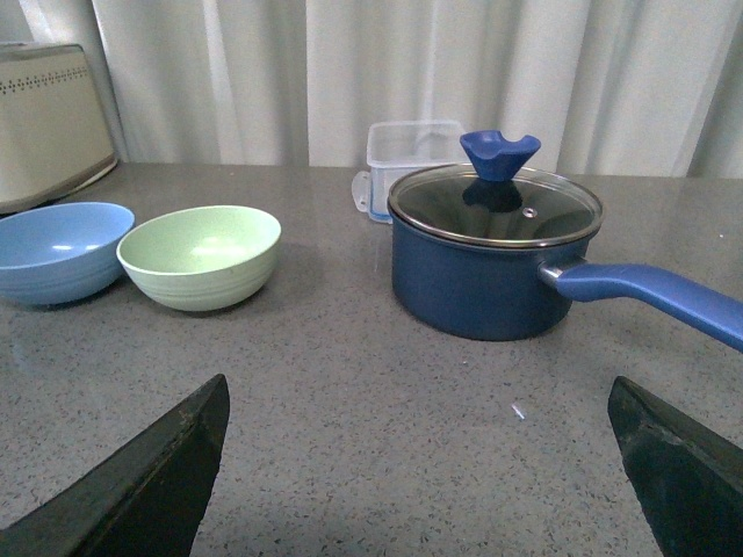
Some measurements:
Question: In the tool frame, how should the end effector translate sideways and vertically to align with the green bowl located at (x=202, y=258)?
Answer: Left by 6.9 in and down by 5.3 in.

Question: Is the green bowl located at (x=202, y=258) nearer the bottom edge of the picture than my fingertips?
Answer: No.

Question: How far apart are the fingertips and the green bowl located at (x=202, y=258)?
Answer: 15.5 in.

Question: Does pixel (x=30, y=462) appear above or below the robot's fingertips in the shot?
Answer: Below.

